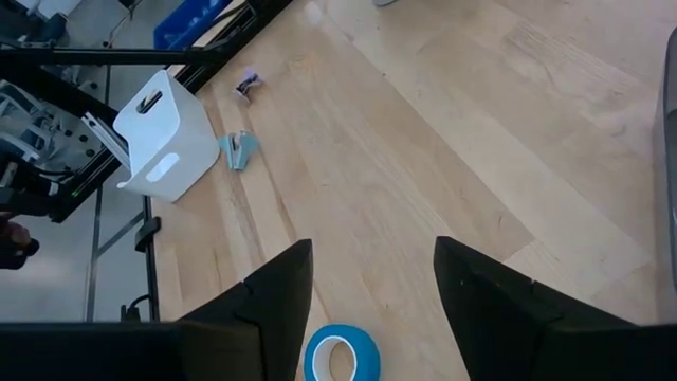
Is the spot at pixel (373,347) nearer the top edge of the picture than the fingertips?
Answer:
no
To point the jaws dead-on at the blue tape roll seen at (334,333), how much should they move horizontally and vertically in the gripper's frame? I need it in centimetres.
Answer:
1.4 centimetres to the left, 15.9 centimetres down
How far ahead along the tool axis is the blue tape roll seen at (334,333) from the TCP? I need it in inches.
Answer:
5.3 inches
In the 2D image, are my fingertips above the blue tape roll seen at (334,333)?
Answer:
yes
